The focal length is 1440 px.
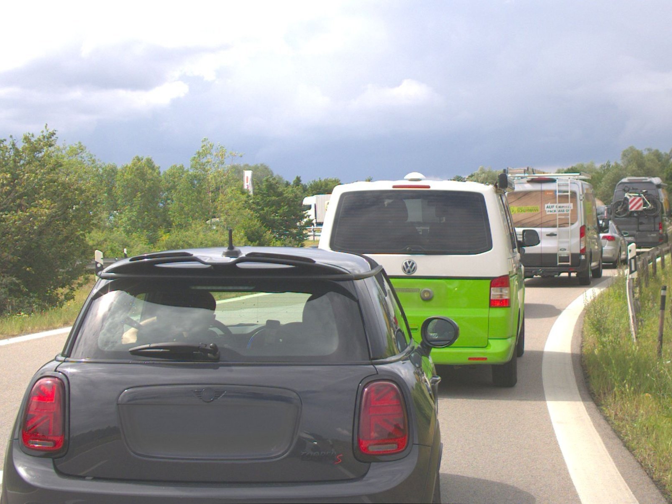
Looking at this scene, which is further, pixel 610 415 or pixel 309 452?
pixel 610 415

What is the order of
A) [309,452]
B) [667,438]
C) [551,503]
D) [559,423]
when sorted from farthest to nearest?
1. [559,423]
2. [667,438]
3. [551,503]
4. [309,452]

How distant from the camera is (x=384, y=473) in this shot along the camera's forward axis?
5.20m

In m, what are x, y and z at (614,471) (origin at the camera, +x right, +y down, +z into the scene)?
(1.74, 1.37, 9.00)

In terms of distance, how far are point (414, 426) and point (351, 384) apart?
11.5 inches

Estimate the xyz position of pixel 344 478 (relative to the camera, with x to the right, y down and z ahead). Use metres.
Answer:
(0.03, 0.81, 5.21)

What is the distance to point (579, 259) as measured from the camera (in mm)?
32196

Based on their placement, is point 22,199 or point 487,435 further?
point 22,199

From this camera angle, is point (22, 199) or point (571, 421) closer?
point (571, 421)

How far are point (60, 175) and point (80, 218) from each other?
196 cm

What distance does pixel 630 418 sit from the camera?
1160 centimetres

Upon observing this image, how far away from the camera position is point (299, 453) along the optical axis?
518 centimetres

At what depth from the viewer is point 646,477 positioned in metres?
8.85

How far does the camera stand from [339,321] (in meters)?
5.42

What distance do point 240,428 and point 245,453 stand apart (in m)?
0.12

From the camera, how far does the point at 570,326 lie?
21208mm

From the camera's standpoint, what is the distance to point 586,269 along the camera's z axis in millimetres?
32106

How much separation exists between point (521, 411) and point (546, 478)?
2.98 m

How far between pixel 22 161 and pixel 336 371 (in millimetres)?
28512

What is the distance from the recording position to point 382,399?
209 inches

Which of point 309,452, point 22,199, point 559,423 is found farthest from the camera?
point 22,199

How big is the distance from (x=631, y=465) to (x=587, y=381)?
5104 mm

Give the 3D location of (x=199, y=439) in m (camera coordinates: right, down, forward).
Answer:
(-0.50, 0.69, 5.33)
